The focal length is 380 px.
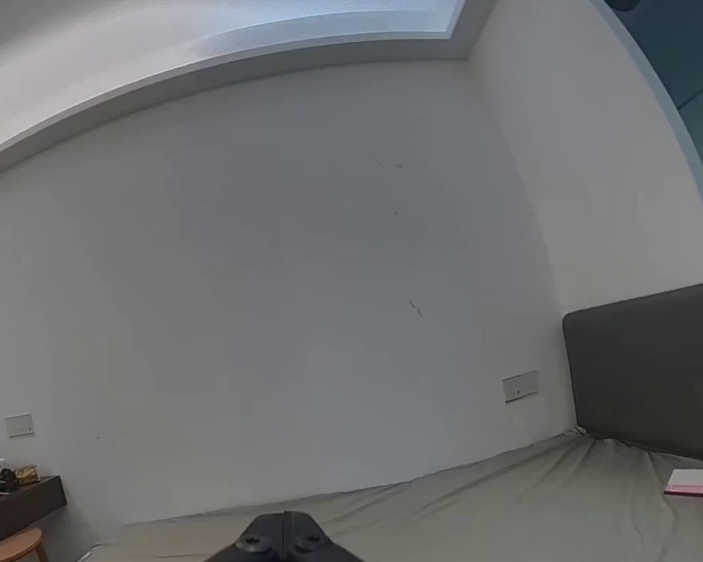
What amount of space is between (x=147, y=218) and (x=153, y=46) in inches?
37.71

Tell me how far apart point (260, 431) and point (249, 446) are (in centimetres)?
7.3

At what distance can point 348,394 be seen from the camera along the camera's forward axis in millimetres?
1363

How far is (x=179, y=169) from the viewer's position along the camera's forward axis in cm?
148.9

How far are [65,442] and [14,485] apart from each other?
30.7cm

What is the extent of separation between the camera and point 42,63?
4.725 ft

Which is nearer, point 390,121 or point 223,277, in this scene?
point 223,277

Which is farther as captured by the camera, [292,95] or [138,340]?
[292,95]

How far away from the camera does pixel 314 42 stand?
5.092 feet

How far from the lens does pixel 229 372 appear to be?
1327mm

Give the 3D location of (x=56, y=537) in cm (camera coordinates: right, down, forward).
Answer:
(-130.4, 112.2, 104.2)

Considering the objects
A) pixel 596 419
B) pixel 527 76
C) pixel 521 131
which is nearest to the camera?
pixel 596 419

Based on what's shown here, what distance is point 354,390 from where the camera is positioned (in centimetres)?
136.9

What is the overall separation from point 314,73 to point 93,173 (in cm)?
114.1

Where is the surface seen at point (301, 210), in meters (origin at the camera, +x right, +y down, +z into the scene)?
(-0.193, -0.285, 1.503)

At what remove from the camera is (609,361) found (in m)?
1.201

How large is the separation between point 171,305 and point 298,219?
607 mm

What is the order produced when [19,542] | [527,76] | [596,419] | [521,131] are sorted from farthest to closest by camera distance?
[521,131]
[527,76]
[596,419]
[19,542]

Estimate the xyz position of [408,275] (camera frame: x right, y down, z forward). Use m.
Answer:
(0.223, -0.026, 1.494)

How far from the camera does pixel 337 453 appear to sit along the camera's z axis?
1.308 m

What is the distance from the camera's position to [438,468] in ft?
4.398

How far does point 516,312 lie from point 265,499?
1.268 metres

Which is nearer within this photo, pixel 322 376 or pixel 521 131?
pixel 322 376
